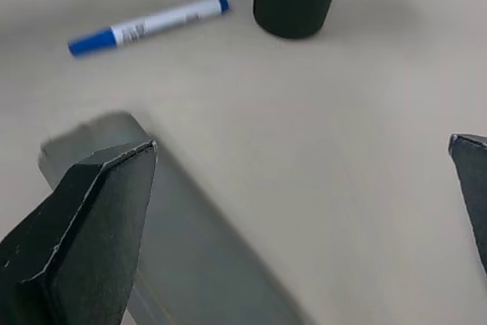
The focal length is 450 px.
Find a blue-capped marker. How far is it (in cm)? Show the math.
Location: (124, 33)
Edges: (69, 50), (226, 2)
Span in pixels = sqrt((226 - 69)**2 + (50 - 2)**2) = 164 px
Physical span ~ 12.6 cm
Depth = focal length * physical span / span in pixels = 450 * 12.6 / 164 = 34.6 cm
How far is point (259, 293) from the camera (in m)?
0.213
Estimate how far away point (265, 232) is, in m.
0.246
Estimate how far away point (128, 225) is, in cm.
8.5
